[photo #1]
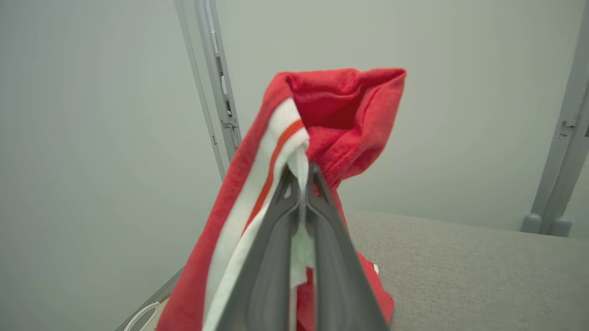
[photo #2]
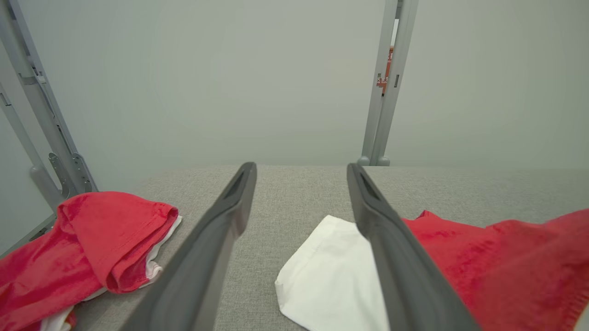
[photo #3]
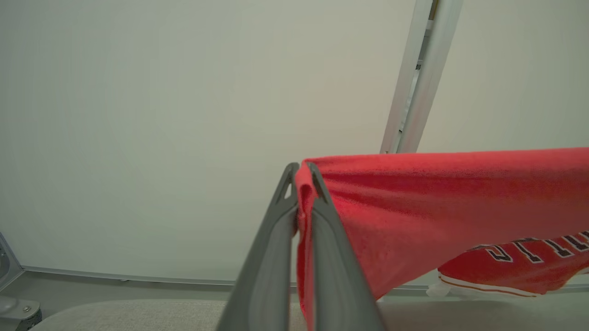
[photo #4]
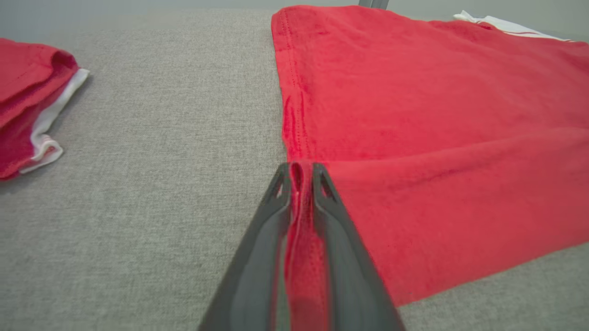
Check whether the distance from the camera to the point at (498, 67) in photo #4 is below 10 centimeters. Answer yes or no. no
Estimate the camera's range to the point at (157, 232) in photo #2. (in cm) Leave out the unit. 24.7
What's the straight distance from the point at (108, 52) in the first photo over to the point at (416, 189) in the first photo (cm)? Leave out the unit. 90.9
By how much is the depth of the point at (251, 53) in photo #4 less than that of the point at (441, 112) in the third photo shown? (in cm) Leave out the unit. 22.5
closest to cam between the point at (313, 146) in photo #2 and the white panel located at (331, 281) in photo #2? white panel located at (331, 281) in photo #2
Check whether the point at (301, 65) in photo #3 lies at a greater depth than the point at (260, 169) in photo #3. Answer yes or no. no
